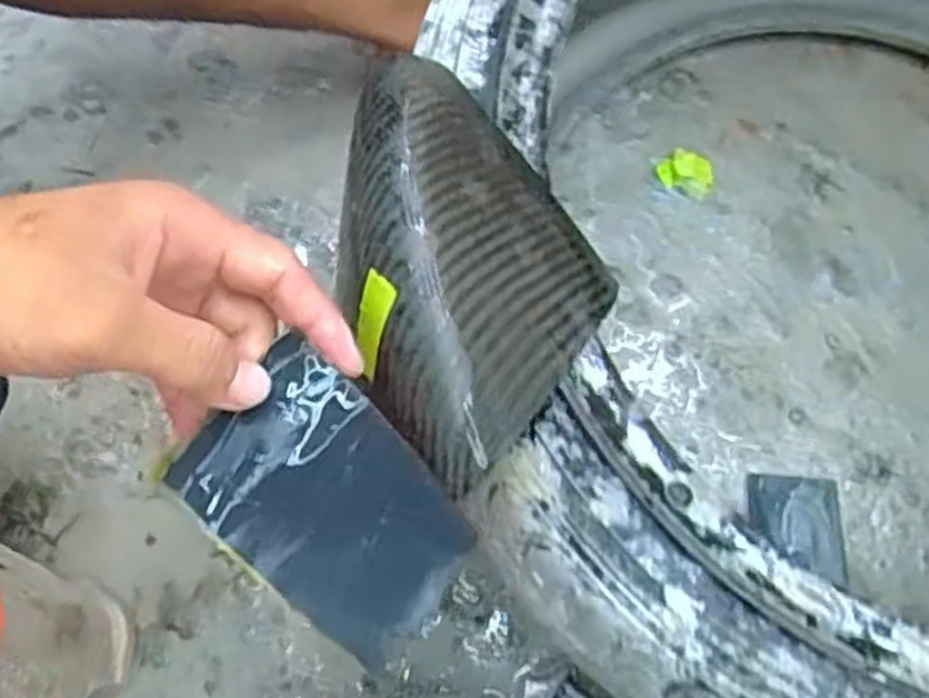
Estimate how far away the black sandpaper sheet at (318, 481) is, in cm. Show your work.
Edges: (215, 414), (436, 607)
Real size ≈ 10.7 cm
Size in the image = √((436 - 215)² + (607 - 414)²) = 293 px
Focal length ≈ 880 px
Distance from the camera = focal length · real size / size in the image = 880 · 10.7 / 293 = 32.1 cm
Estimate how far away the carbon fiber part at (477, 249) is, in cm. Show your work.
Edges: (360, 90), (579, 351)
Real size ≈ 14.1 cm
Size in the image = √((579 - 360)² + (351 - 90)²) = 341 px
Distance from the camera = focal length · real size / size in the image = 880 · 14.1 / 341 = 36.4 cm
